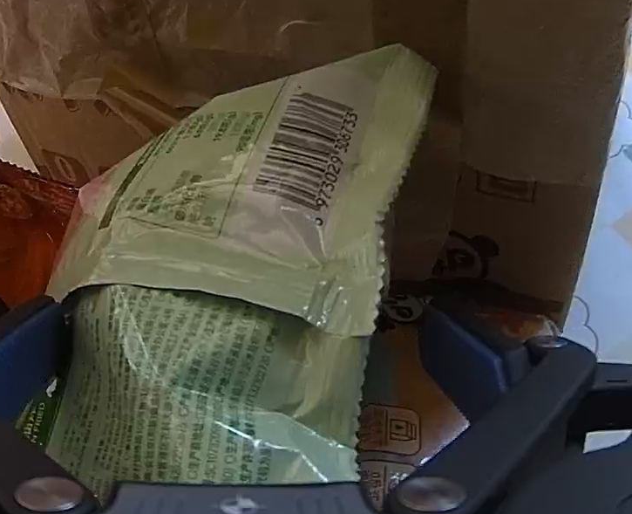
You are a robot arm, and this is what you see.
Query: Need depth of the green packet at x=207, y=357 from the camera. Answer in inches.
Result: 4.2 inches
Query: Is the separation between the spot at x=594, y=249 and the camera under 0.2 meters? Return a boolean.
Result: false
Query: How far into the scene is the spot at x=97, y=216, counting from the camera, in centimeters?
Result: 13.2 centimeters
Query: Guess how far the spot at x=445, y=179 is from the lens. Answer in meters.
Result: 0.214 meters
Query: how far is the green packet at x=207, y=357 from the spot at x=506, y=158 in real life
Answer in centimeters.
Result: 12.7 centimeters
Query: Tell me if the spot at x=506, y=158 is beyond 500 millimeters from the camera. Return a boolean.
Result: false
